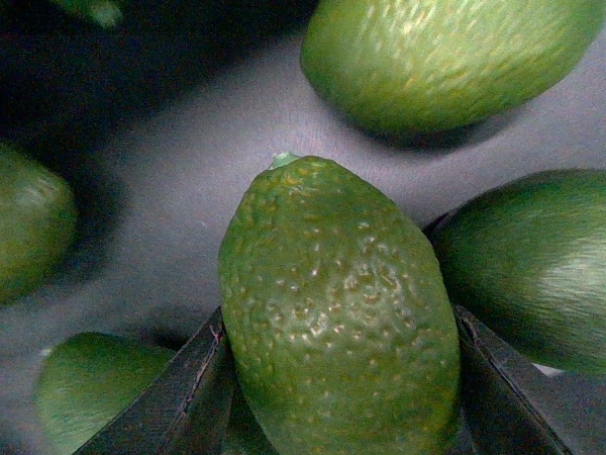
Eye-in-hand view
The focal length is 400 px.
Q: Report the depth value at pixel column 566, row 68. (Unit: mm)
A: 97 millimeters or so.
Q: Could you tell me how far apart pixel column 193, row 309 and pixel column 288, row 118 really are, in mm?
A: Around 83 millimeters.
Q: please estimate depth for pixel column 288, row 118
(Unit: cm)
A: Close to 14.8 centimeters.
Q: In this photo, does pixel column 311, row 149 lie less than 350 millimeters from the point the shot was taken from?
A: yes
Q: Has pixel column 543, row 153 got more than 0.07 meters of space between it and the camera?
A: yes
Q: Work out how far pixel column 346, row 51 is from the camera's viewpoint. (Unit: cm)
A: 10.1 centimeters.
